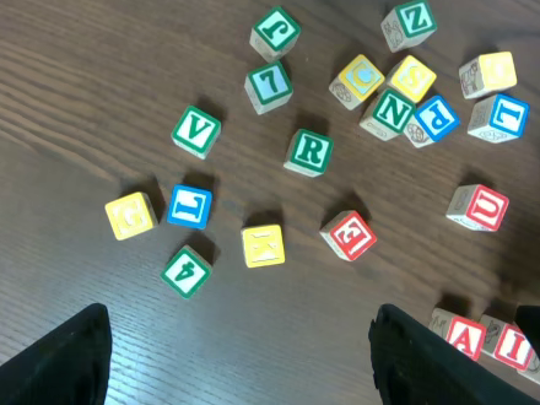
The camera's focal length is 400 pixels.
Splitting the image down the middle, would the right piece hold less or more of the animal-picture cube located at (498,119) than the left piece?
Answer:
More.
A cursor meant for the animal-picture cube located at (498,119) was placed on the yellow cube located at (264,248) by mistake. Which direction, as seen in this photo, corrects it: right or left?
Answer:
Right.
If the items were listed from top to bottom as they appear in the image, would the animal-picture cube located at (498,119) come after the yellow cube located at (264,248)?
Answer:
No.
